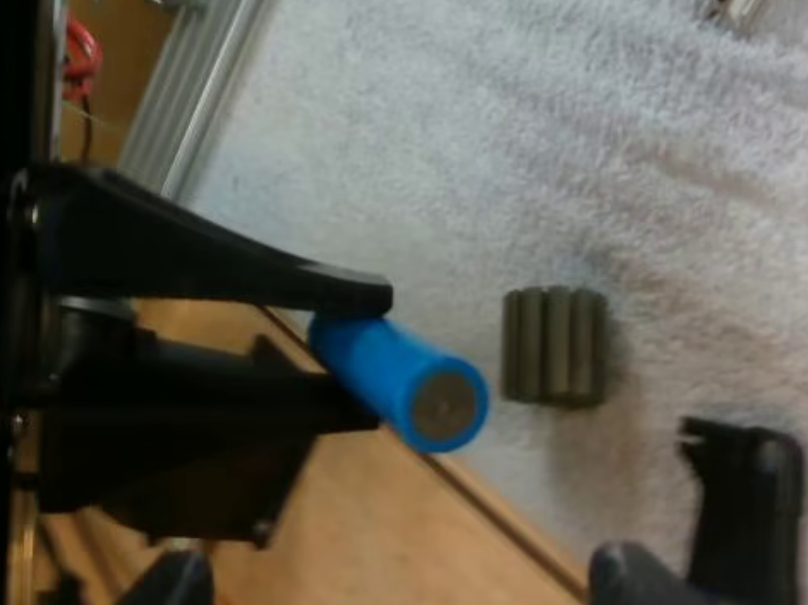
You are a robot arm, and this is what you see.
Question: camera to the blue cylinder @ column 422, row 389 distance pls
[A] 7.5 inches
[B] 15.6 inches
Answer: A

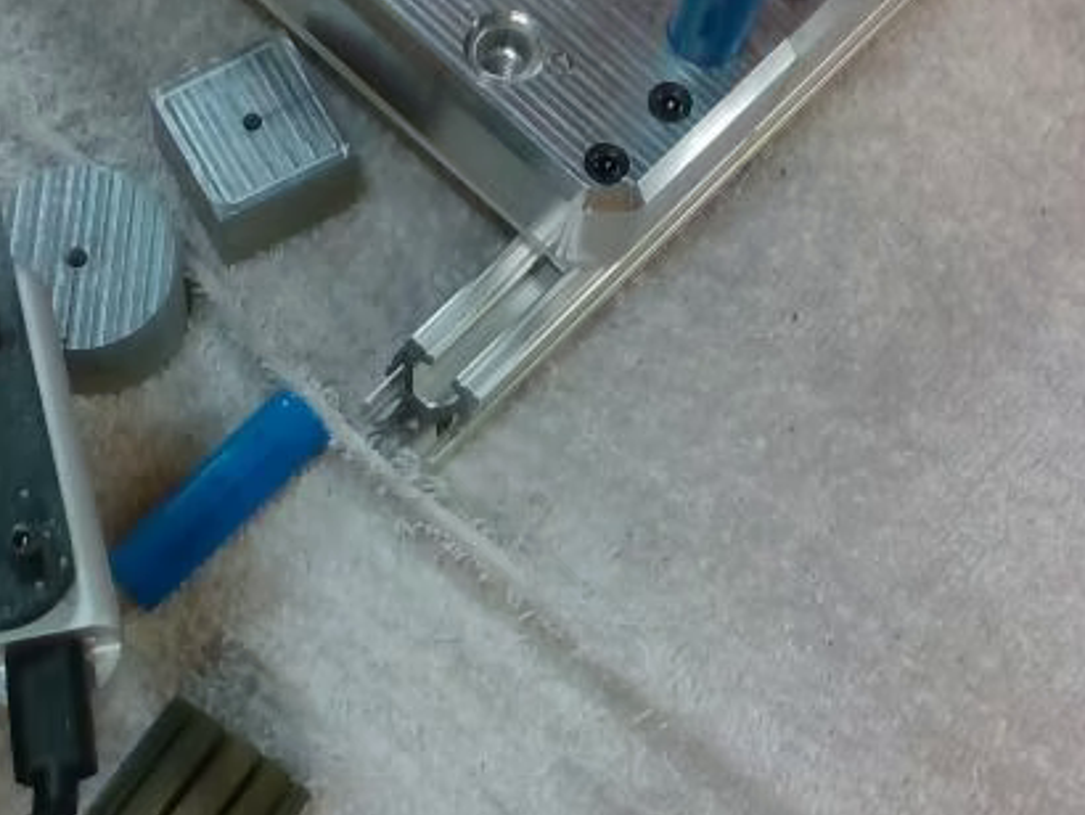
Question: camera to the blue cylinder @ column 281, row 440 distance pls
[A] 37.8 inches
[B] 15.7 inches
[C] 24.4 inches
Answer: B

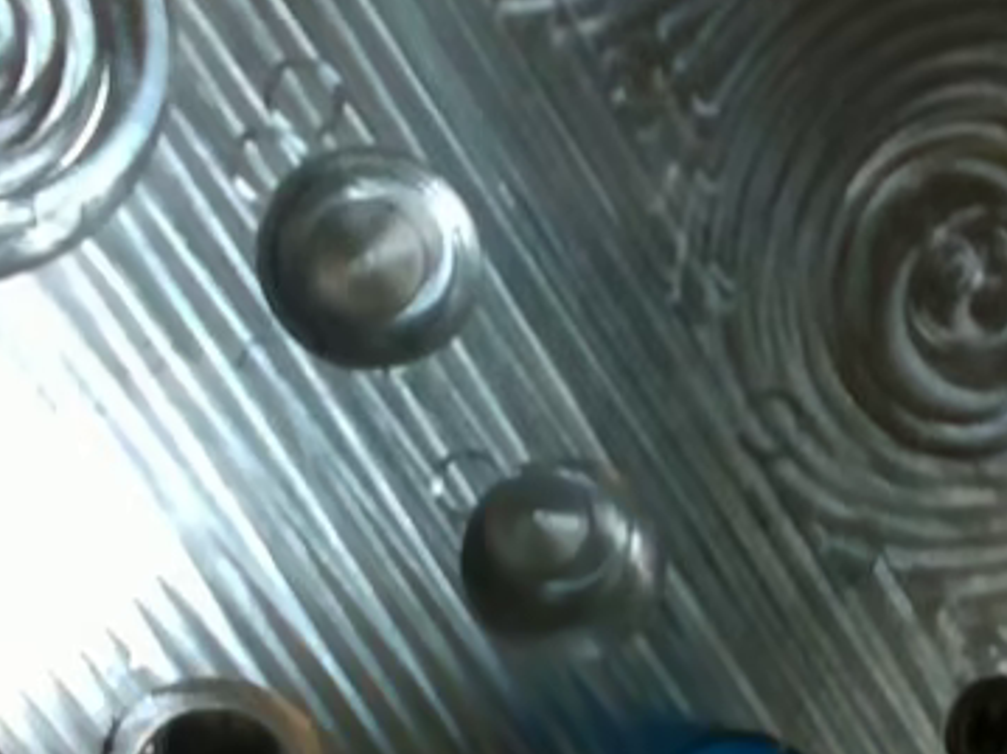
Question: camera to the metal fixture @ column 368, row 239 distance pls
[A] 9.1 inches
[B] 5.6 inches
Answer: B

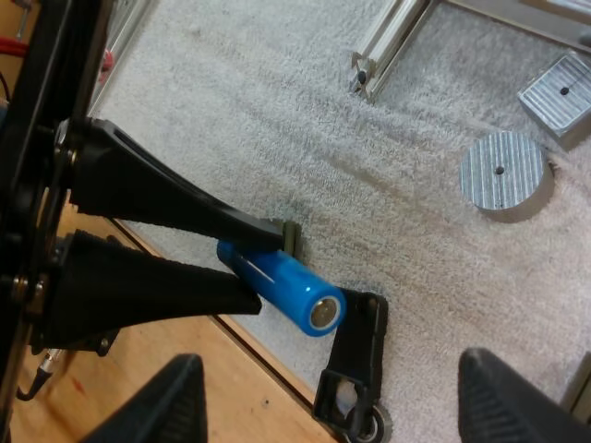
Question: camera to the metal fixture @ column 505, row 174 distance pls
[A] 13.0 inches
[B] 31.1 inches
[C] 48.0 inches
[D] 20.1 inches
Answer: A

